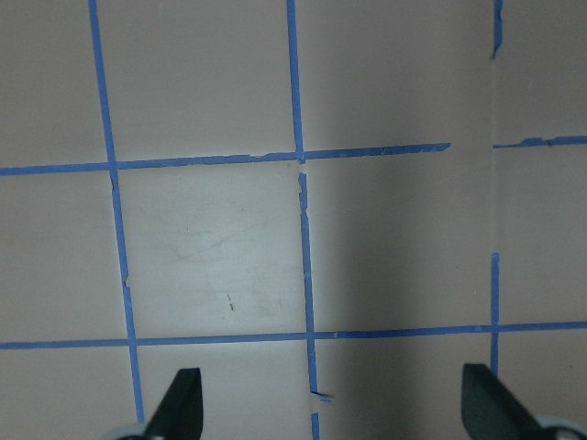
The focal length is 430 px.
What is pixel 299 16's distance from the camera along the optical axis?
50.9cm

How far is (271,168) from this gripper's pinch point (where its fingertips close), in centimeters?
39.8

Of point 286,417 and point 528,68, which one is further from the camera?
point 286,417

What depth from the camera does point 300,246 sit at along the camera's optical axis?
549 millimetres

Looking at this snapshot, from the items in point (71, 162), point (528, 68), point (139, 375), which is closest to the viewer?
point (528, 68)

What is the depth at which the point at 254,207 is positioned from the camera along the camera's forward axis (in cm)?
54.3

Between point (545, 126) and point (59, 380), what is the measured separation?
71.9 cm

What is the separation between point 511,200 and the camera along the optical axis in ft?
1.746

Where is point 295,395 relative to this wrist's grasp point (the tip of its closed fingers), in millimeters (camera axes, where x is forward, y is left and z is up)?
(418, 13, -179)

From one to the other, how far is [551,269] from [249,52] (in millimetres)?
469

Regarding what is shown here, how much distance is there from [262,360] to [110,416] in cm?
23.1

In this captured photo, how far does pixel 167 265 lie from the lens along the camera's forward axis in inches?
21.97

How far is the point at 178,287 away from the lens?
562 millimetres

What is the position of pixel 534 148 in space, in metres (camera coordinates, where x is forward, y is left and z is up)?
(0.522, -0.293, 0.090)

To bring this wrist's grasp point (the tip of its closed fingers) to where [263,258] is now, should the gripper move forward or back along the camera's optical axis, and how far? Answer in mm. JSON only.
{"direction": "forward", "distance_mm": 392}

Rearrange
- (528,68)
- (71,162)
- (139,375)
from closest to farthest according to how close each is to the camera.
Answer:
1. (528,68)
2. (71,162)
3. (139,375)

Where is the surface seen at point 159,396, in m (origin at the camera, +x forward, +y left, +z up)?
(0.585, 0.189, -0.241)

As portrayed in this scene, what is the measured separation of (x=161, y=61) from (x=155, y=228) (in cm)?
20.8

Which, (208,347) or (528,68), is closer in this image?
(528,68)

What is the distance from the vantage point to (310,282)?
555mm

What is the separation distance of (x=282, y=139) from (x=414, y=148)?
164mm

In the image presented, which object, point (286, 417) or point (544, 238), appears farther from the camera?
point (286, 417)

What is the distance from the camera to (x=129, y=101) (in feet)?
1.736

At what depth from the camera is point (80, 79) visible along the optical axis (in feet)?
1.730

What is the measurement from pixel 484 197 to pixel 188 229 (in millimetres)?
378

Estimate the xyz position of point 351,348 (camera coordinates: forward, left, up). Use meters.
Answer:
(0.566, -0.074, -0.169)

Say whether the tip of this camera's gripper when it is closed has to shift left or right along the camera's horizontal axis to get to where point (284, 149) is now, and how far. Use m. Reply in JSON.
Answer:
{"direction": "left", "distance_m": 0.027}
